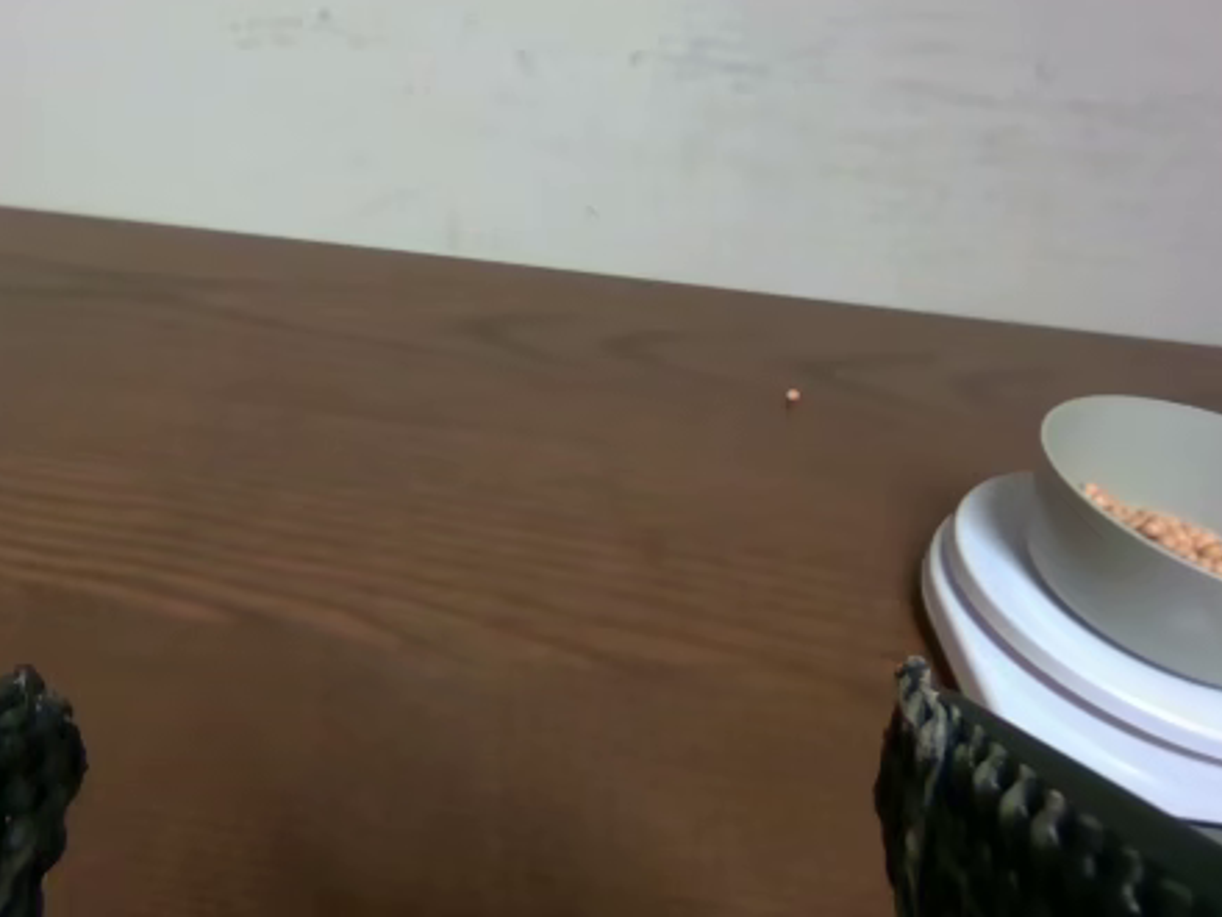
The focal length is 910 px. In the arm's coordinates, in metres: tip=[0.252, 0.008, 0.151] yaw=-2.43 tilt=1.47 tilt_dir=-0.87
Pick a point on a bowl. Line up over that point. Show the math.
Bowl: at (1181, 459)
Going straight down, the gripper lands: below the picture
Offset right in the picture: about 0.277 m
Offset up in the picture: about 0.220 m
Picture right, in the arm's axes = (cos(yaw), sin(yaw)) = (cos(-2.43), sin(-2.43)) = (-0.757, -0.653)
Picture up, in the arm's axes = (-sin(yaw), cos(yaw)) = (0.653, -0.757)
Move = offset right * picture right + offset up * picture up = 0.277 * (-0.757, -0.653) + 0.220 * (0.653, -0.757) = (-0.066, -0.347) m
Target = tip + move = (0.252, 0.008) + (-0.066, -0.347) = (0.186, -0.339) m
Distance to move = sqrt((-0.066)^2 + (-0.347)^2) = 0.353 m
Lined up before the move (within 0.02 m)? 0.353 >= 0.02, so no
